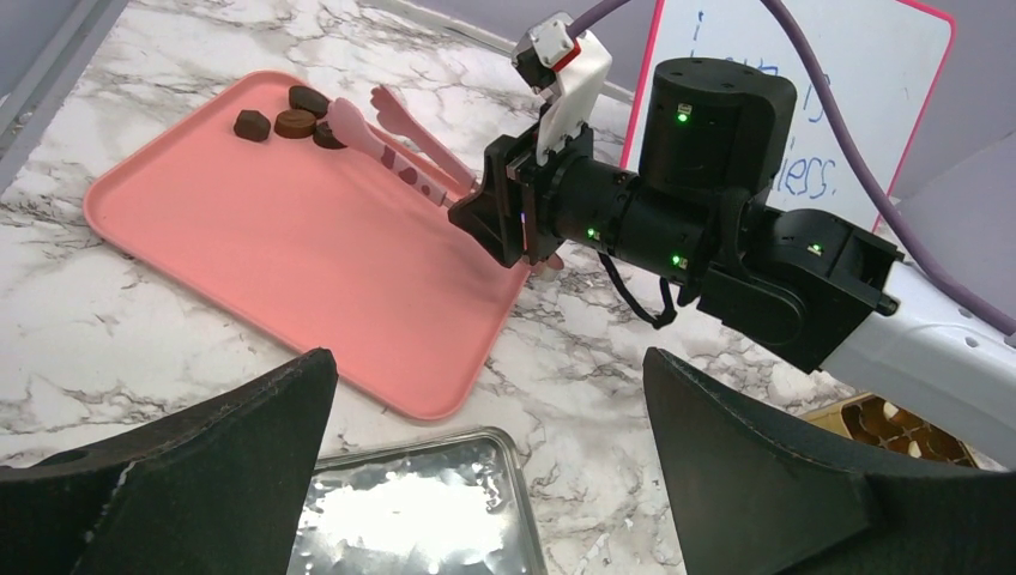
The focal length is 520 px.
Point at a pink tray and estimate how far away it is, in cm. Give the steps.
Location: (277, 222)
Endpoints: (161, 135), (498, 333)
Size in the image = sqrt((498 - 161)**2 + (333 - 135)**2) = 391 px
True size ~ 31.0 cm
Distance = focal length * true size / size in the image = 520 * 31.0 / 391 = 41.2 cm
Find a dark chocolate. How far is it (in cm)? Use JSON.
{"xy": [252, 126], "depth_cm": 42.7}
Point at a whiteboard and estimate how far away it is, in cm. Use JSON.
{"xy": [880, 41], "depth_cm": 55.9}
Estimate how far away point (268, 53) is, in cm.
49.3
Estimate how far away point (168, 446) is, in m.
0.079
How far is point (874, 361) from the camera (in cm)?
25.9
